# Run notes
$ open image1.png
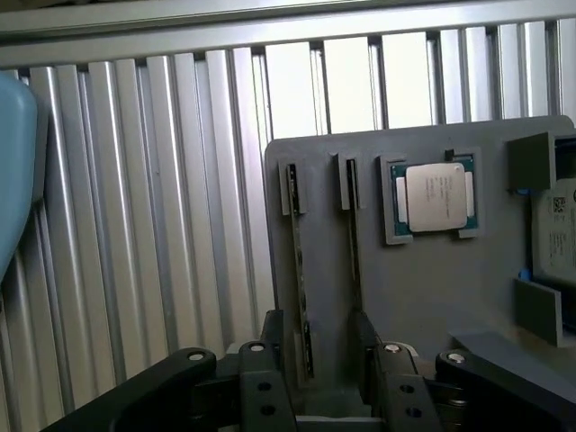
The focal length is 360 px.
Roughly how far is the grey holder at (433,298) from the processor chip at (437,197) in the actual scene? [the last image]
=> About 7.0 centimeters, straight-line.
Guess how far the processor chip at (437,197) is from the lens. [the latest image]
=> It's roughly 22.3 centimeters from the lens.
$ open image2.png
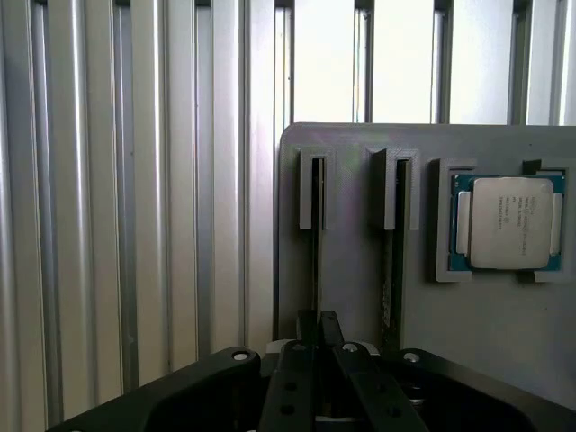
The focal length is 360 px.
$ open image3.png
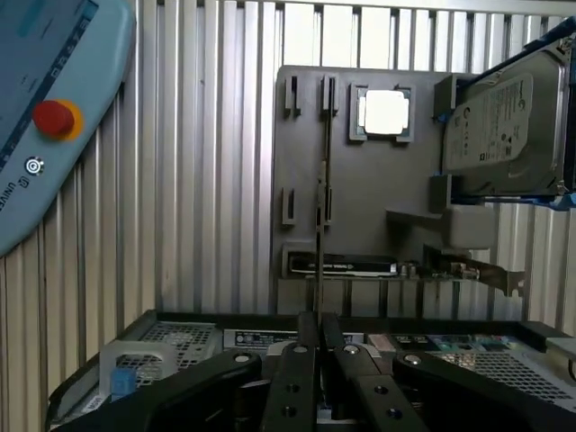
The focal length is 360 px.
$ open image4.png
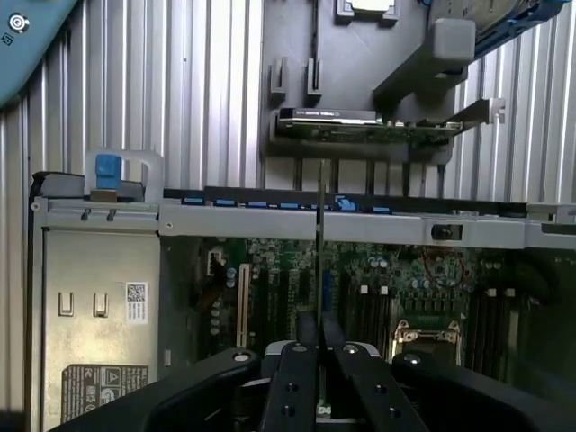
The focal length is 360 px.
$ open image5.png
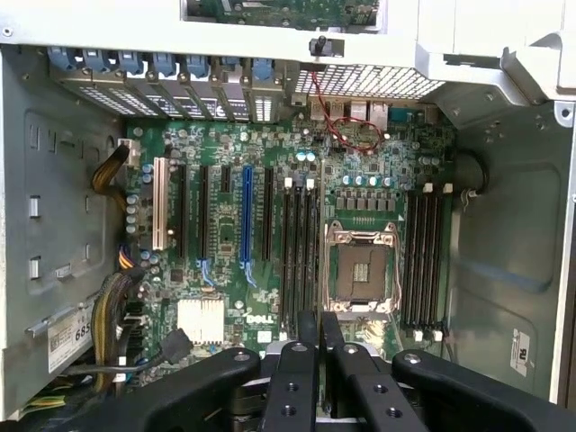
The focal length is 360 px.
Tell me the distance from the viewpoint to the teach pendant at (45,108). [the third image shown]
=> Roughly 30.0 centimeters from the viewpoint.
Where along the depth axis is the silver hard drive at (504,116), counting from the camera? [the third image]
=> That's 26.8 centimeters.
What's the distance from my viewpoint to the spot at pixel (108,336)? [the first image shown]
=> It's 24.9 centimeters away.
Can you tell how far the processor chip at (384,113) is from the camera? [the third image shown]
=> The depth is 34.7 centimeters.
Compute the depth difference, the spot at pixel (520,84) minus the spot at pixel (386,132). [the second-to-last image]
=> It's 7.7 centimeters farther away.
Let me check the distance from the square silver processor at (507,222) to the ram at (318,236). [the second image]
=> They're about 8.6 centimeters apart.
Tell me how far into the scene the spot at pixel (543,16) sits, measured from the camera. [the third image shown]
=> 37.1 centimeters.
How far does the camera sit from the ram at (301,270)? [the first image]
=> Roughly 23.8 centimeters from the viewpoint.
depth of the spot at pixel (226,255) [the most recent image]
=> Somewhere near 34.9 centimeters.
